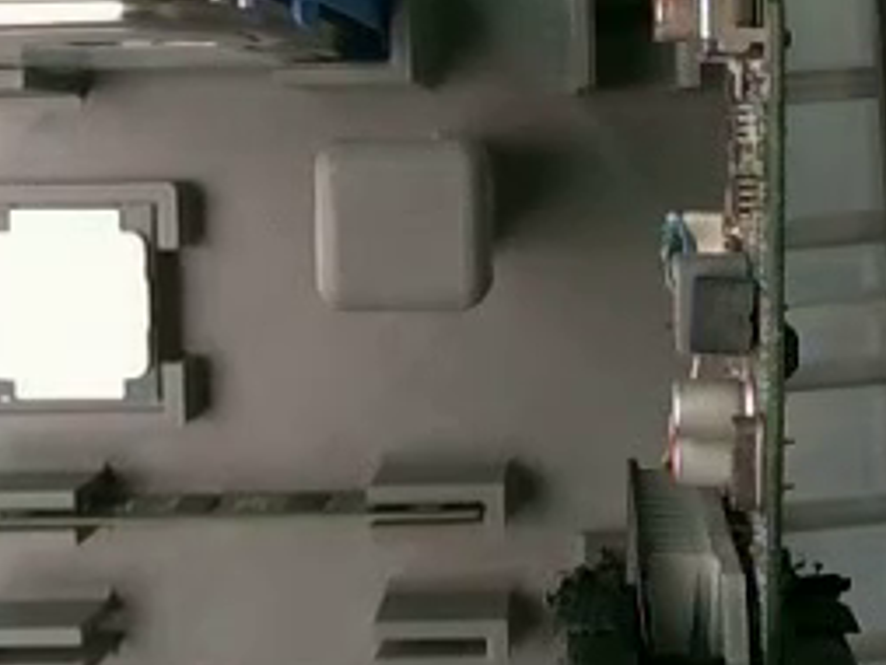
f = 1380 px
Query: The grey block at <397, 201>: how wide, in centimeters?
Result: Best guess: 2.9 centimeters.
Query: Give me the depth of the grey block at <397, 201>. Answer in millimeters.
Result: Around 232 millimeters.
